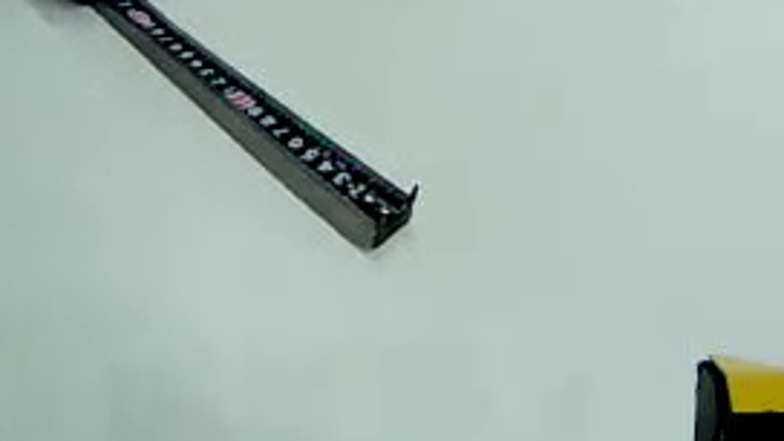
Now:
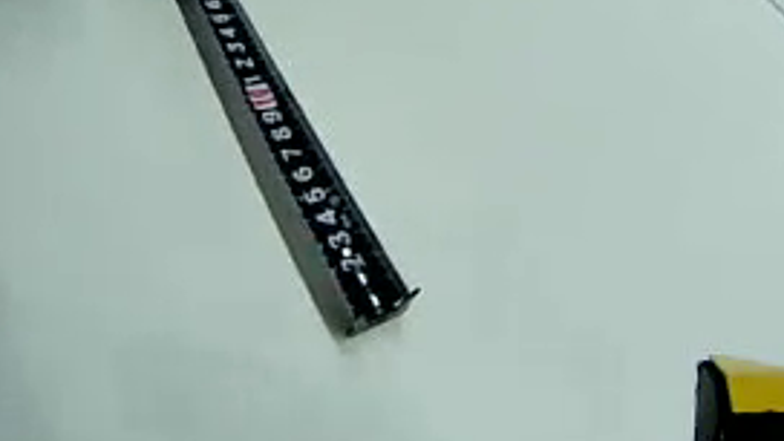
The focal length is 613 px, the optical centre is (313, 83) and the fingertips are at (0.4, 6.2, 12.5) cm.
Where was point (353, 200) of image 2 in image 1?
[341, 149]
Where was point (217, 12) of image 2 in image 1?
[181, 52]
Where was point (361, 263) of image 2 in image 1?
[365, 191]
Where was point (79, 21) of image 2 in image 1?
[56, 88]
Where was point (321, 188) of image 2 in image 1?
[313, 148]
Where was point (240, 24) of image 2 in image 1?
[203, 55]
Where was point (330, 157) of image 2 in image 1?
[310, 126]
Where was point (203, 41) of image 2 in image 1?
[177, 77]
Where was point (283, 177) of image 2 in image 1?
[282, 149]
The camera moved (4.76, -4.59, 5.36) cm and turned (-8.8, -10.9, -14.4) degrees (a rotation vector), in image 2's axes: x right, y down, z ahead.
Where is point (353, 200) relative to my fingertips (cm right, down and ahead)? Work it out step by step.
In image 1: (341, 149)
Lens distortion: small
With the camera's turn undone = (341, 149) rotated by (8.8, 10.9, 14.4) degrees = (453, 76)
Shift in y = 76 − 200 = -124 px
Pixels from centre = 76 − 83 = -7 px
Depth = (focal length × move down − pixels from centre × move ahead) / shift = (613 × (-4.59) − (-7) × 5.36) / (-124) = (-2813.67 − (-37.52)) / (-124) = -2776.15 / (-124) = 22.4 cm
Right of the camera = (x − centre x) × depth / focal length = (353 − 313) × 22.4 / 613 = 1.5 cm
Down from the camera = (y − centre y) × depth / focal length = (200 − 83) × 22.4 / 613 = 4.3 cm
Offset = (right, down, depth) − fingertips = (1.5, 4.3, 22.4) − (0.4, 6.2, 12.5) = (1.1, -1.9, 9.9) cm
If I closed now, would that point be between the fingertips? no
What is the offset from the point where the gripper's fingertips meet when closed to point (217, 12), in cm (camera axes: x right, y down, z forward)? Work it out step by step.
In image 1: (181, 52)
Lens distortion: small
With the camera's turn undone = (181, 52) rotated by (8.8, 10.9, 14.4) degrees = (321, -59)
Shift in x = 321 − 217 = 104 px
Pixels from centre = 321 − 313 = 8 px
Depth = (focal length × move right − pixels from centre × move ahead) / shift = (613 × 4.76 − 8 × 5.36) / 104 = (2917.88 − 42.88) / 104 = 2875 / 104 = 27.6 cm
Right of the camera = (x − centre x) × depth / focal length = (217 − 313) × 27.6 / 613 = -4.3 cm
Down from the camera = (y − centre y) × depth / focal length = (12 − 83) × 27.6 / 613 = -3.2 cm
Offset = (right, down, depth) − fingertips = (-4.3, -3.2, 27.6) − (0.4, 6.2, 12.5) = (-4.7, -9.4, 15.1) cm
If I closed now, would that point be between the fingertips? no
